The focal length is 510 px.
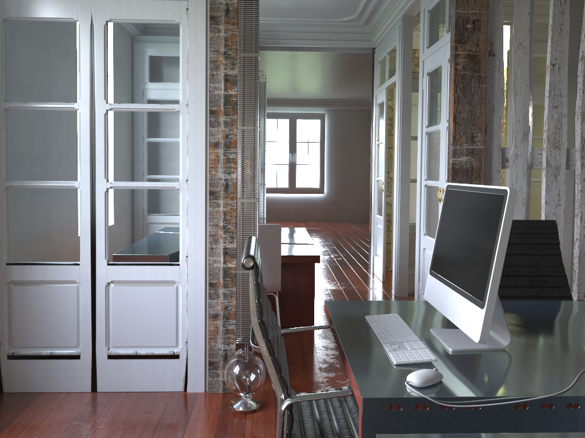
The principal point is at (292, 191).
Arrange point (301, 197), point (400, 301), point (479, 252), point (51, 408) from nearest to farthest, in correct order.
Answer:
1. point (479, 252)
2. point (400, 301)
3. point (51, 408)
4. point (301, 197)

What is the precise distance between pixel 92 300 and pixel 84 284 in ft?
0.34

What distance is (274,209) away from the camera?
12.5 meters

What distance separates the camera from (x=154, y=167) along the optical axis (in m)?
2.81

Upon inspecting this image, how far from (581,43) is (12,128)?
3.17m

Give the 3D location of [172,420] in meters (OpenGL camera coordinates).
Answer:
(-0.60, -1.15, -2.53)

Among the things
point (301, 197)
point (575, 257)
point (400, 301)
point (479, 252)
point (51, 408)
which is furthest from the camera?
point (301, 197)

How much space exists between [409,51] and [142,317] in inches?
142

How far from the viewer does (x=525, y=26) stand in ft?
9.10

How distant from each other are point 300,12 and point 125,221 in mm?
3626

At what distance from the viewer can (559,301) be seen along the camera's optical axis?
6.74 ft

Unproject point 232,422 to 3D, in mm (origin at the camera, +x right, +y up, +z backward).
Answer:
(-296, -1152, -2507)

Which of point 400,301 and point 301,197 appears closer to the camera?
point 400,301

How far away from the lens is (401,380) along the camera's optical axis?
49.6 inches

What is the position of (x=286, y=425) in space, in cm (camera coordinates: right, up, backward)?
(-2, -63, -135)

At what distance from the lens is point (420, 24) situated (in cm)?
426

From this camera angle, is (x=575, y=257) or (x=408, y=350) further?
(x=575, y=257)

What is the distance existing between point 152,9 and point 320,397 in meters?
2.27

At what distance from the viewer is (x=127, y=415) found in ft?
8.44

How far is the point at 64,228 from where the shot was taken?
281cm

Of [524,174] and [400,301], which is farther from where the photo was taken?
[524,174]

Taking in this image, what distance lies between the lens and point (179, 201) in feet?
9.27

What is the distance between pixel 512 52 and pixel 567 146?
1400 millimetres
